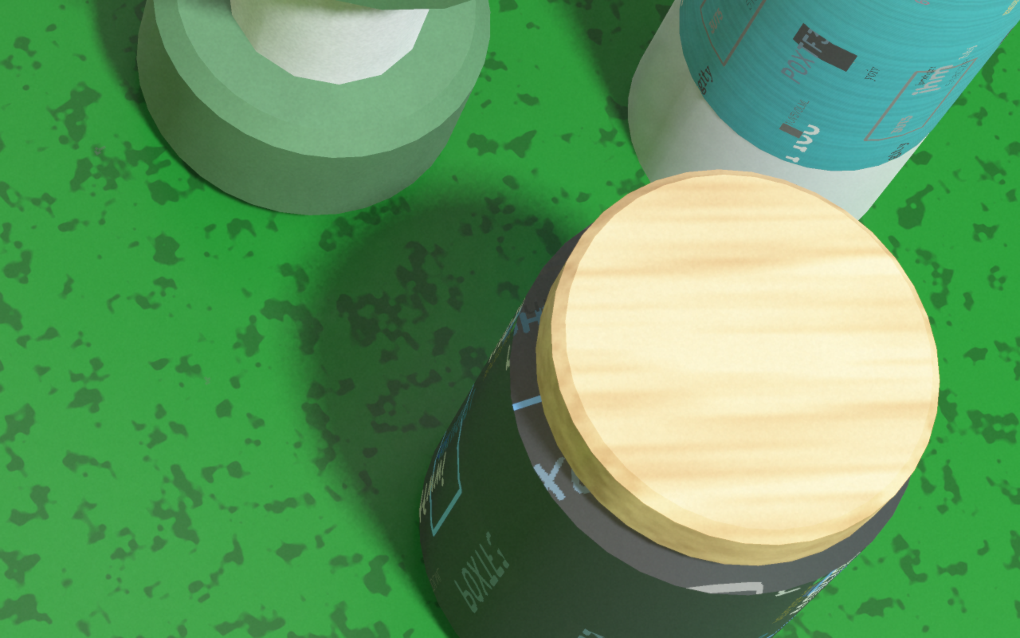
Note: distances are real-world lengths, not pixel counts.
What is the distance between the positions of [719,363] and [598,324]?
0.072 ft

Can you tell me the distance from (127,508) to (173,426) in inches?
0.78

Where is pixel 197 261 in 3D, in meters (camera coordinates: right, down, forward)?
(-0.064, -0.012, 0.615)

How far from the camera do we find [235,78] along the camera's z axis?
1.950 feet

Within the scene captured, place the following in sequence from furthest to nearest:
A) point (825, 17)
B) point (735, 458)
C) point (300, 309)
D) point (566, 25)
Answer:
point (566, 25) > point (300, 309) > point (825, 17) > point (735, 458)

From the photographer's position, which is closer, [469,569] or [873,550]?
[469,569]

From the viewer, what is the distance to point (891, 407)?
0.520 meters

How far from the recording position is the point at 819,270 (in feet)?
1.731

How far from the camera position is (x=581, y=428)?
0.507 m

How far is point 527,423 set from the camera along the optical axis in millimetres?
523

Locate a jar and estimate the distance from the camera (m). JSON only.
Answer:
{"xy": [684, 422], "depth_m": 0.510}

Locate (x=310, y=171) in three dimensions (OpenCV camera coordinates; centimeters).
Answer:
(-4.0, -3.0, 60.3)

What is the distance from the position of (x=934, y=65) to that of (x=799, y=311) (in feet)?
0.245

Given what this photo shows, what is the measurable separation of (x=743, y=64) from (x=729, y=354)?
0.095m

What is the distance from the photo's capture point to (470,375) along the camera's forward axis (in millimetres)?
620

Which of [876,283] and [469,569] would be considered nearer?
[876,283]

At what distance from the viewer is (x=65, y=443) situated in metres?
0.593

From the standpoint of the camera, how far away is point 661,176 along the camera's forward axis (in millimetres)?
643
